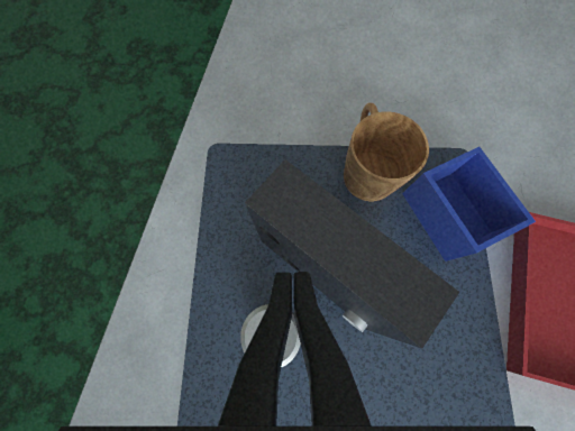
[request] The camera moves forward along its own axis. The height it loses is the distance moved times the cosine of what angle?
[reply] 16°.
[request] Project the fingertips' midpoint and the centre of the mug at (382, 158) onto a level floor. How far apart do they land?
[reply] 8 inches.
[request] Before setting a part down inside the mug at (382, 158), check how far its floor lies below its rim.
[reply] 3 inches.
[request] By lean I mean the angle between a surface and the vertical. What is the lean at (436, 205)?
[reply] 0°.
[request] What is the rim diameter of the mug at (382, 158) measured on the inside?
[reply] 3 inches.
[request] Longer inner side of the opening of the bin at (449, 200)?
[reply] 4 inches.
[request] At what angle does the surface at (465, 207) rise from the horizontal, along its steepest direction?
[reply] 1°.
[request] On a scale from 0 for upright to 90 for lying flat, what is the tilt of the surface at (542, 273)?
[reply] 90°.
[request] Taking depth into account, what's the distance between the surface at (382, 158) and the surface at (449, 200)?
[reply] 4 inches.
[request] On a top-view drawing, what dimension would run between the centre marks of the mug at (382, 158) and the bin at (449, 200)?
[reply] 5 inches.
